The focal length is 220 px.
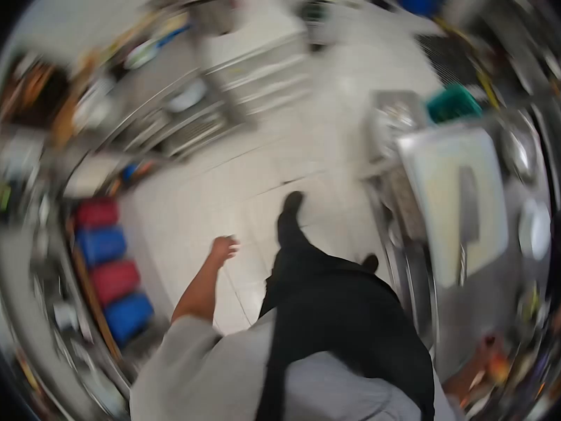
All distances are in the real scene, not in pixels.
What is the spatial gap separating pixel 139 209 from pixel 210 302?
1411 millimetres

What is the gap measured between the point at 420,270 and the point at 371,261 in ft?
1.780

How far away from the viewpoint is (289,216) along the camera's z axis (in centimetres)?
125.2

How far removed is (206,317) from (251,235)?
98.2 centimetres

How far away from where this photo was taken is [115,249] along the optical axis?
53.38 inches

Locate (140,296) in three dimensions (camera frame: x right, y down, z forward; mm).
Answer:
(-1290, 789, 1548)

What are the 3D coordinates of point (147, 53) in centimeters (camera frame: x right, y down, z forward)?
(-55.5, -63.3, 57.6)

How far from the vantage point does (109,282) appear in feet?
4.032

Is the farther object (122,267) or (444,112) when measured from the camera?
(122,267)

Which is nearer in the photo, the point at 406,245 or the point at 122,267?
the point at 406,245

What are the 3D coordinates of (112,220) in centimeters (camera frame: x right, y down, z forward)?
(-139.8, 8.7, 138.3)

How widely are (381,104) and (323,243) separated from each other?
88.0cm

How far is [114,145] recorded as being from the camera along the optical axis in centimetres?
80.8

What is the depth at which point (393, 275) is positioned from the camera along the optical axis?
3.660 ft

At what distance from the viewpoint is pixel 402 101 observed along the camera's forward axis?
0.879 meters

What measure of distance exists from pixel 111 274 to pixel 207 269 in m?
1.412

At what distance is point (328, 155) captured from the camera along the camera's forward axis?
126.2 cm

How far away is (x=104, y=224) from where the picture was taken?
4.145 feet

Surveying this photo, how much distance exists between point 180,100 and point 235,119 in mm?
408

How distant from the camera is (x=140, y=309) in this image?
1516 mm
